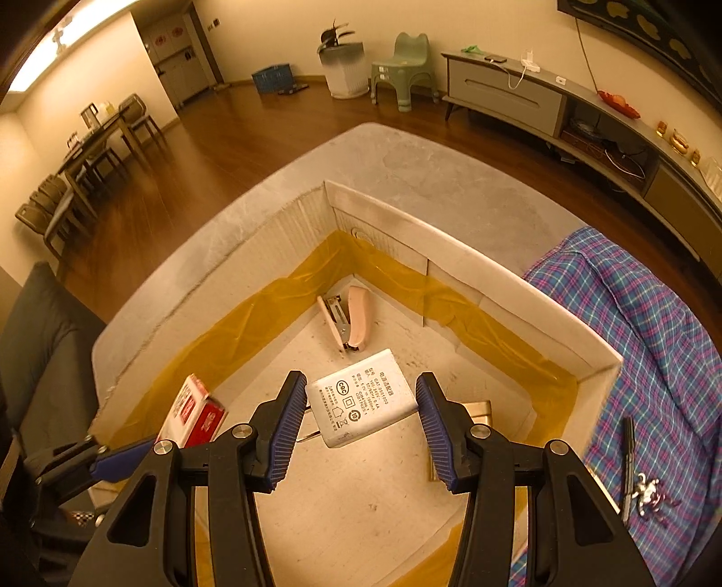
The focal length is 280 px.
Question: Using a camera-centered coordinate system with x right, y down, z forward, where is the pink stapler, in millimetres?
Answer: -9, 14, 241

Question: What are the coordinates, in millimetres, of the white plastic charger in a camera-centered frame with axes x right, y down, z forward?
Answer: 0, 37, 106

